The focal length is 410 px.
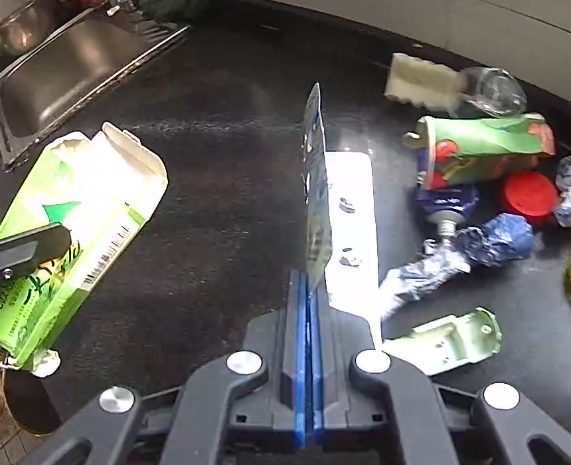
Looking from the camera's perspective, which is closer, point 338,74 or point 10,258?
point 10,258

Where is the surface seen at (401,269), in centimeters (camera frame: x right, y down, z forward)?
(8.7, 2.9, 29.9)

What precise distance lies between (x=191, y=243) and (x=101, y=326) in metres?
0.118

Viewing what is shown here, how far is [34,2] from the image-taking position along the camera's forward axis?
0.737m

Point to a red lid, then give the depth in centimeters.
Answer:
[530,196], 29.9 centimeters

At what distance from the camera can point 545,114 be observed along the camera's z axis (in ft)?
1.090

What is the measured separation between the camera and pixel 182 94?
518 millimetres

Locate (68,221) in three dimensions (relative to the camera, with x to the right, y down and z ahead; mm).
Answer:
(-103, -2, 174)

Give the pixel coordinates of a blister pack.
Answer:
[315, 173]

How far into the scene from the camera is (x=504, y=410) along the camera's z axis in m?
0.063

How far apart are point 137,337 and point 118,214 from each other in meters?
0.192

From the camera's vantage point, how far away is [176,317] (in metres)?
0.336

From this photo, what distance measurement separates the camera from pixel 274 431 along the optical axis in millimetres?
71

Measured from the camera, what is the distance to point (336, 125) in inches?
16.53

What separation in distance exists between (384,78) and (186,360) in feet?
1.212

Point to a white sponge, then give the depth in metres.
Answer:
(420,80), 0.381 metres

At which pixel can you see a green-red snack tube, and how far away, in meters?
(487, 143), 0.279 meters

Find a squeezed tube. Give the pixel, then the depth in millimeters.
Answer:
(443, 203), 310 millimeters

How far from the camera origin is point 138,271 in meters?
0.371

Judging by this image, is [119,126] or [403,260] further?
[119,126]

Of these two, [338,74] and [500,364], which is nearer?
[500,364]

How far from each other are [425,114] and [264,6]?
0.317 metres

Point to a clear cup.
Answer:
[493, 90]
